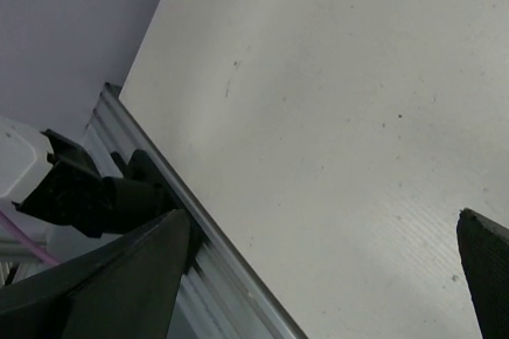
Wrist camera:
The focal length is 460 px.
the aluminium rail at (245,306) forward separation from the gripper tips along the approach axis - 7.6 cm
hand lateral shift for the aluminium rail at (245,306) - 7.1 cm left
